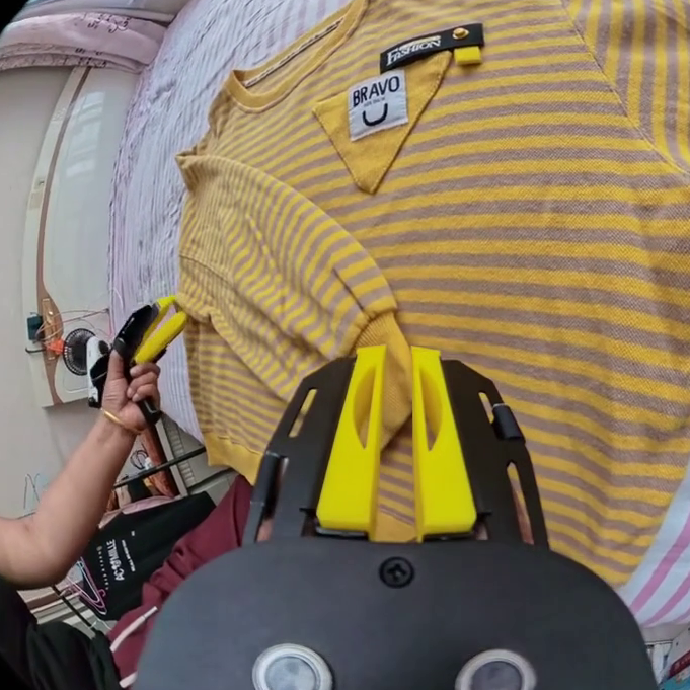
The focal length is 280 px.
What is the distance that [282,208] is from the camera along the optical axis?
336mm

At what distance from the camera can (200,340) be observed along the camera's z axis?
0.581 metres

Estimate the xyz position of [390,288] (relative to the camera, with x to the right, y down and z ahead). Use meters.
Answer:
(0.041, -0.053, 0.256)

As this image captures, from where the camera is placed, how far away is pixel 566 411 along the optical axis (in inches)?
6.41

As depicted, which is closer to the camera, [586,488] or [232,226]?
[586,488]

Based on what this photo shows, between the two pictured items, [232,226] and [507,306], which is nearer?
[507,306]

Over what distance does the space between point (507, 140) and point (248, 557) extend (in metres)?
0.270

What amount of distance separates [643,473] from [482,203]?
9.47 inches

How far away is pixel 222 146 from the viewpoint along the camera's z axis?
434mm

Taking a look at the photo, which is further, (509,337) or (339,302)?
(339,302)

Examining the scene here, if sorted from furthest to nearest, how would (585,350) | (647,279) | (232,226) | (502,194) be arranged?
(232,226) > (502,194) > (585,350) > (647,279)

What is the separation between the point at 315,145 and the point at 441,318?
9.93 inches

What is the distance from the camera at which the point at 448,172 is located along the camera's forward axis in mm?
199

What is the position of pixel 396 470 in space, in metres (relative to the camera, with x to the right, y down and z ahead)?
(0.052, 0.135, 0.283)

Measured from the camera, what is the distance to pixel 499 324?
0.640 ft

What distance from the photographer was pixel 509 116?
0.500 ft

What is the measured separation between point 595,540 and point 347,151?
43.7 cm

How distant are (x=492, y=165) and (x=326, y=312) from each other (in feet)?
0.698

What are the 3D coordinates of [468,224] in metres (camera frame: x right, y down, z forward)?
(0.094, -0.097, 0.197)

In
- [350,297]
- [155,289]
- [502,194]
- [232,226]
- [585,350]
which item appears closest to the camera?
[585,350]

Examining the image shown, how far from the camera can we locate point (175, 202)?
0.658 meters

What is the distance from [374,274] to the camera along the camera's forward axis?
26.3 cm

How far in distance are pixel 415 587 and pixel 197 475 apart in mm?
2077
